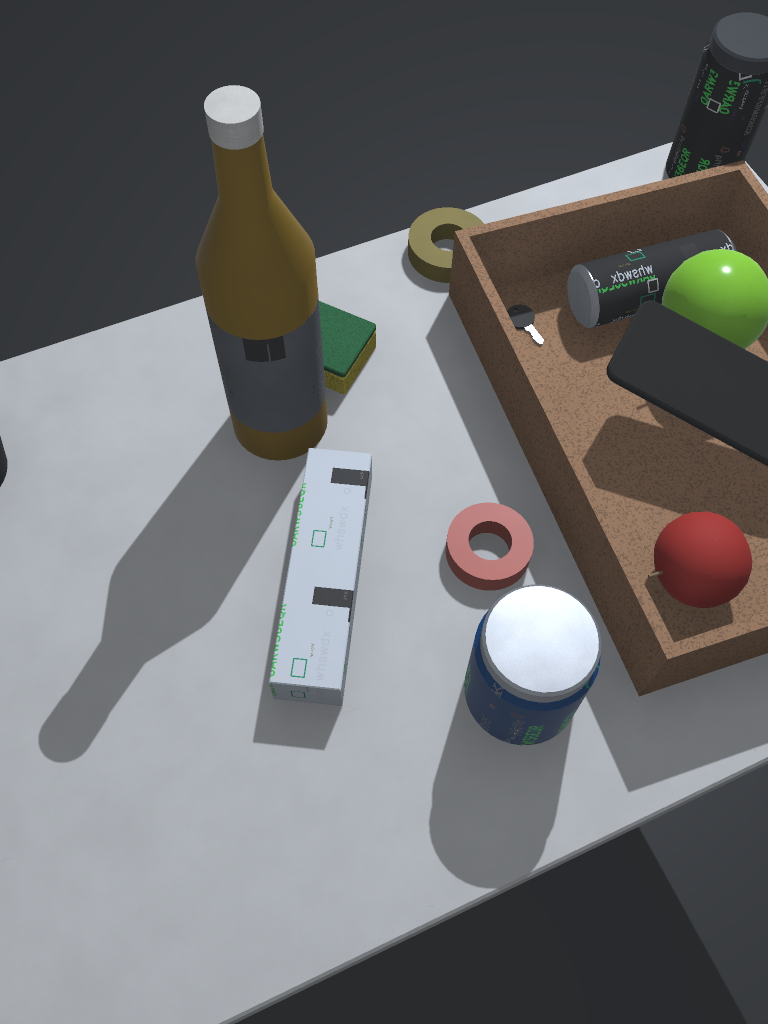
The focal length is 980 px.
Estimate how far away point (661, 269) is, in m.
0.793
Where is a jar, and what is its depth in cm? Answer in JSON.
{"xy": [724, 97], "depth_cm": 80.9}
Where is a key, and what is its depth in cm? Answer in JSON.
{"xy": [524, 321], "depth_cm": 82.7}
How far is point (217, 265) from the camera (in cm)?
59.4
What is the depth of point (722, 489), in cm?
75.4
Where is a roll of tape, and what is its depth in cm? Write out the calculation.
Pixel: (496, 525)
Edges: (478, 588), (499, 504)
Size in pixels = √((499 - 478)² + (588 - 504)²) = 87 px
Actual size ≈ 6.6 cm
Distance from the camera = focal length × actual size / size in pixels = 980 × 6.6 / 87 = 74.3 cm
